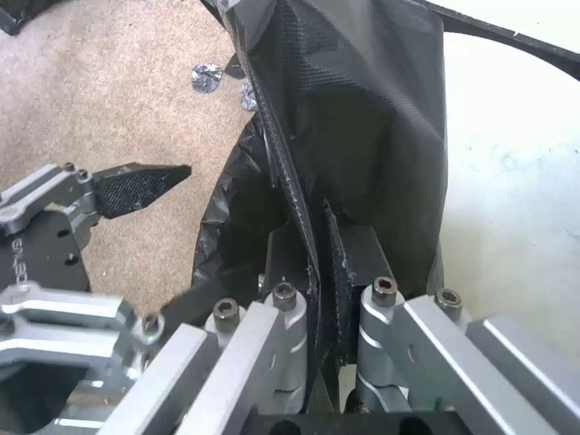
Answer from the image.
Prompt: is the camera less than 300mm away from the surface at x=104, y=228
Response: Nope.

